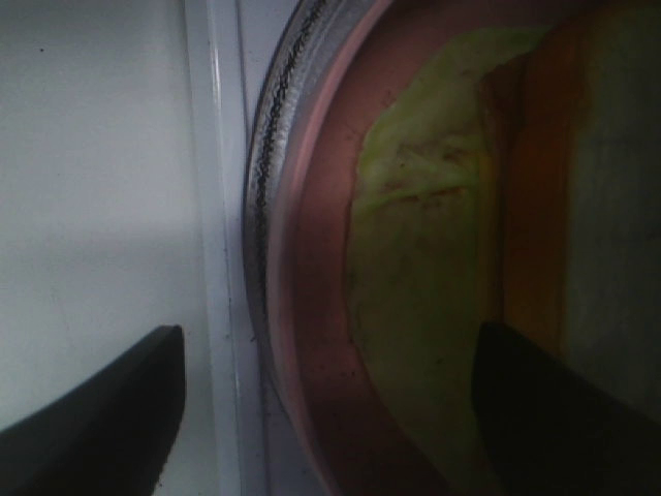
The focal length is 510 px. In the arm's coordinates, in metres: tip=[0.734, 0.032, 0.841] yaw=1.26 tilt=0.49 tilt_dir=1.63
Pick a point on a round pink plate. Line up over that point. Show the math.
Round pink plate: at (311, 311)
Going straight down, the gripper lands at: (271, 313)
Offset right in the picture ≈ 0.010 m
Offset up in the picture ≈ 0.001 m
Picture right, in the arm's axes = (cos(yaw), sin(yaw)) = (cos(1.26), sin(1.26)) = (0.306, 0.952)
Picture up, in the arm's axes = (-sin(yaw), cos(yaw)) = (-0.952, 0.306)
Move = offset right × picture right + offset up × picture up = 0.010 × (0.306, 0.952) + 0.001 × (-0.952, 0.306) = (0.002, 0.010) m
New position = tip + move = (0.734, 0.032) + (0.002, 0.010) = (0.736, 0.042) m
Distance to move = √(0.002² + 0.010²) = 0.010 m
Lined up to begin with (within 0.02 m)? 0.010 < 0.02, so yes
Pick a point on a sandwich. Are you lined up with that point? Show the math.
Sandwich: at (434, 269)
Going straight down, the gripper lands at: (271, 313)
Offset right in the picture ≈ 0.047 m
Offset up in the picture ≈ 0.012 m
Picture right, in the arm's axes = (cos(yaw), sin(yaw)) = (cos(1.26), sin(1.26)) = (0.306, 0.952)
Picture up, in the arm's axes = (-sin(yaw), cos(yaw)) = (-0.952, 0.306)
Move = offset right × picture right + offset up × picture up = 0.047 × (0.306, 0.952) + 0.012 × (-0.952, 0.306) = (0.003, 0.048) m
New position = tip + move = (0.734, 0.032) + (0.003, 0.048) = (0.737, 0.080) m
Distance to move = √(0.003² + 0.048²) = 0.048 m
Lined up (within 0.02 m)? 0.048 ≥ 0.02, so no
